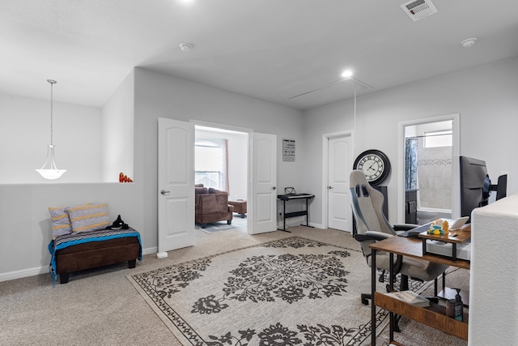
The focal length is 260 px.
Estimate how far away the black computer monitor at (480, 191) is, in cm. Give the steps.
Endpoints: (470, 157), (470, 219)
Real size ≈ 36.3 cm
Apparent size = 219 − 157 = 62 px
Distance from the camera = focal length × real size ÷ apparent size = 260 × 36.3 ÷ 62 = 152.2 cm
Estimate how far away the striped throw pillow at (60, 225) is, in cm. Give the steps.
Endpoints: (50, 207), (54, 239)
Real size ≈ 38.5 cm
Apparent size = √((54 − 50)² + (239 − 207)²) = 32 px
Distance from the camera = focal length × real size ÷ apparent size = 260 × 38.5 ÷ 32 = 312.8 cm
